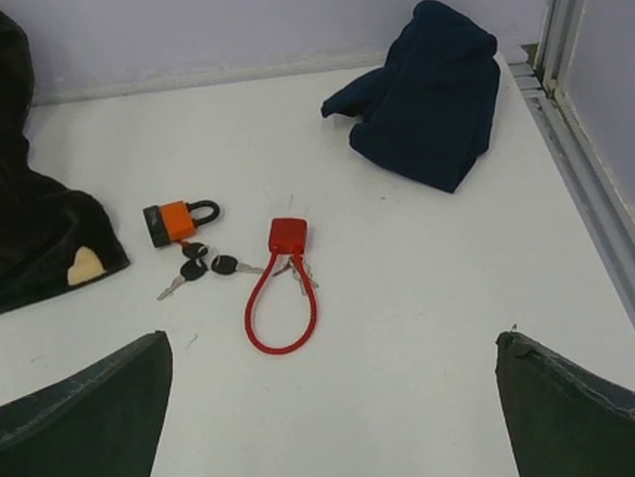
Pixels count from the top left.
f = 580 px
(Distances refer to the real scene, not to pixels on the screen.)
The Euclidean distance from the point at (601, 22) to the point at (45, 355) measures 64.8 centimeters.
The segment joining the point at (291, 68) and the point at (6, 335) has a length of 44.9 centimeters.
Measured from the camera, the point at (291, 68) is 74.3 centimeters away.
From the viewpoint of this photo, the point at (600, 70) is 63.6 centimeters away.
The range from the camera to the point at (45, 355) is 49.7 centimeters.
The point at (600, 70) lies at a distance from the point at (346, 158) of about 30.0 centimeters.
